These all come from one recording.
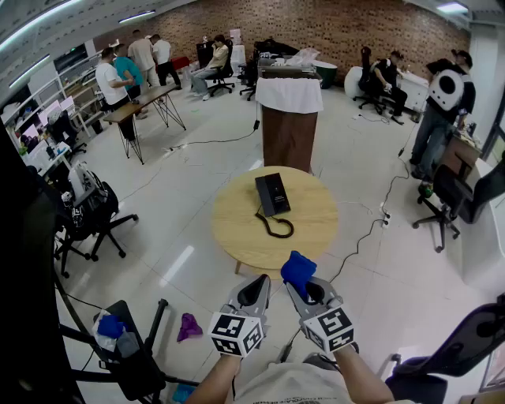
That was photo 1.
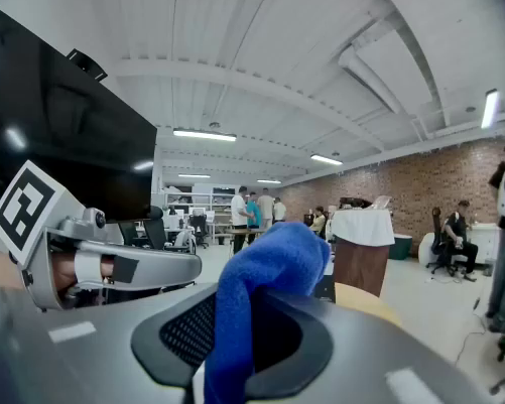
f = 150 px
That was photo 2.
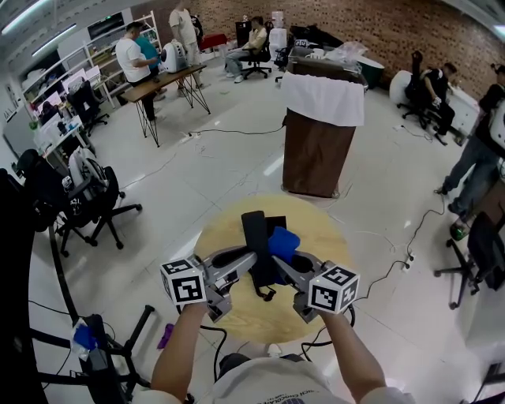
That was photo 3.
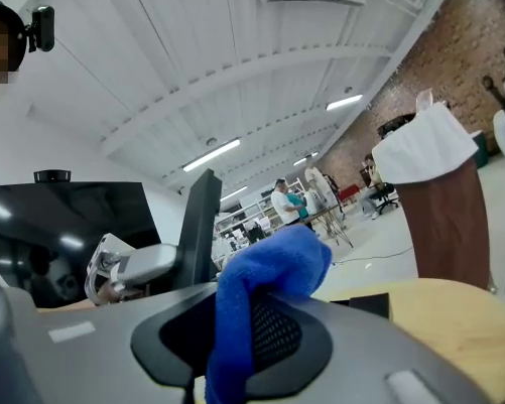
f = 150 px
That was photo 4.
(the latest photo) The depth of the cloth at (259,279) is 0.08 meters.
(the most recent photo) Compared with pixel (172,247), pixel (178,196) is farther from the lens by 3.69 meters.
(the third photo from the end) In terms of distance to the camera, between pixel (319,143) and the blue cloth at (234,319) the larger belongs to pixel (319,143).
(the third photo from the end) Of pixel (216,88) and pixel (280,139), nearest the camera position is pixel (216,88).
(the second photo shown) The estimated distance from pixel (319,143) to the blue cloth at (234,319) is 4.53 meters.
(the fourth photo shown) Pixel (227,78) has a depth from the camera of 1.65 meters.
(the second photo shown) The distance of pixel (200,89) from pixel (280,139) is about 2.33 meters.
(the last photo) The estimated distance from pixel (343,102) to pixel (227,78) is 2.77 meters.
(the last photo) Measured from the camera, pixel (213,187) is 0.15 meters away.
